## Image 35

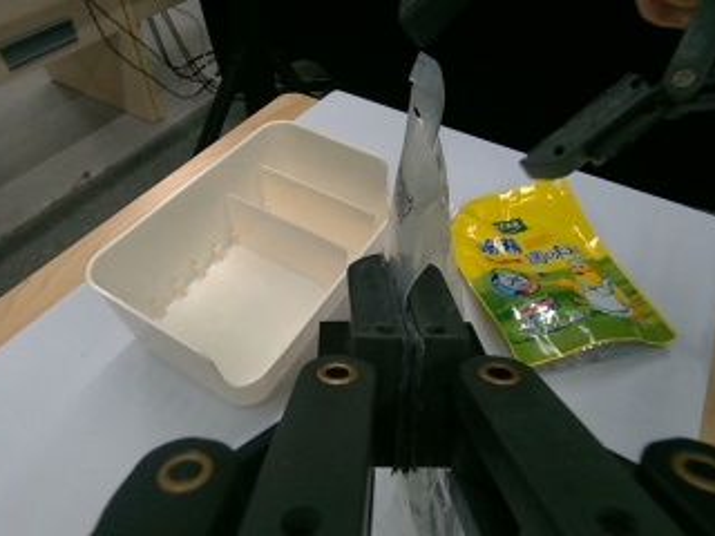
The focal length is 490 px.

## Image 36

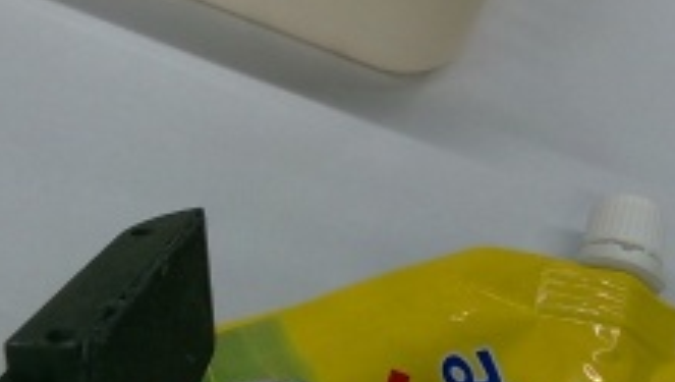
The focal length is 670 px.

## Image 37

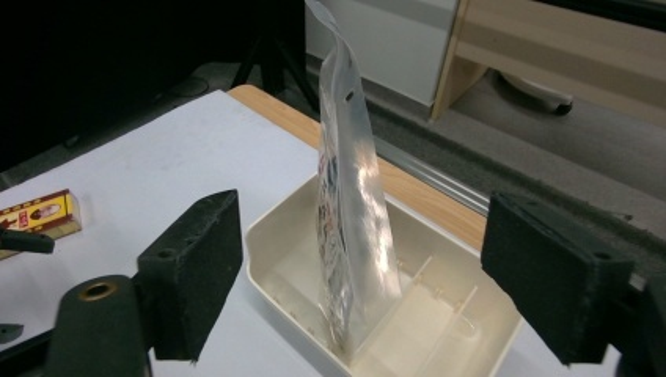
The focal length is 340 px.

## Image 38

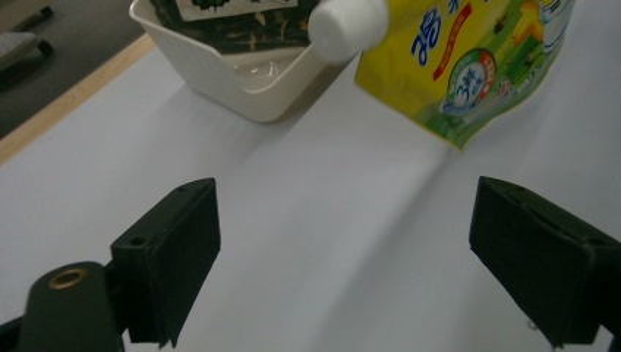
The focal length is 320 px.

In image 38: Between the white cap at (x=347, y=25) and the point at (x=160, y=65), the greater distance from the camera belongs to the point at (x=160, y=65).
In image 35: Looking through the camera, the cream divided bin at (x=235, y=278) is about 17.3 in away.
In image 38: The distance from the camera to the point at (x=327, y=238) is 9.5 in.
